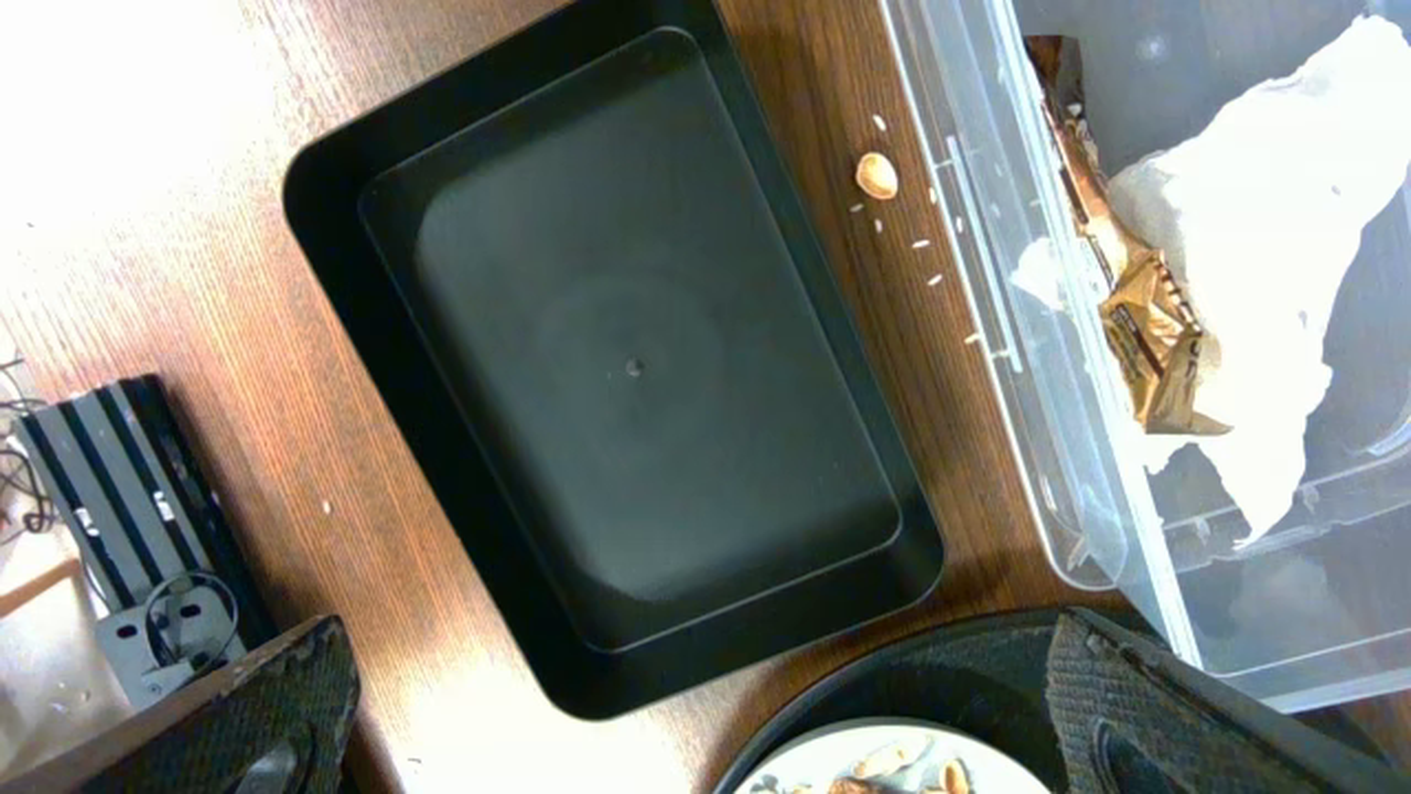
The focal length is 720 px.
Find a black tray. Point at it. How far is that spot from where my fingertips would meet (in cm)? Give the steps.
Where the fingertips would meet: pixel (700, 652), depth ≈ 9.5 cm
Black tray: pixel (552, 223), depth ≈ 31.4 cm
Forward = object depth − fingertip depth = 31.4 − 9.5 = 21.9 cm
Right of the fingertips ≈ -6.7 cm
Down from the fingertips ≈ -11.0 cm
Total distance = √(forward² + right² + down²) = √(21.9² + (-6.7)² + (-11.0)²) = 25.4 cm
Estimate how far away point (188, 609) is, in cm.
33.5
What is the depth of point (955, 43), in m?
0.259
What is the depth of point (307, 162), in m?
0.279
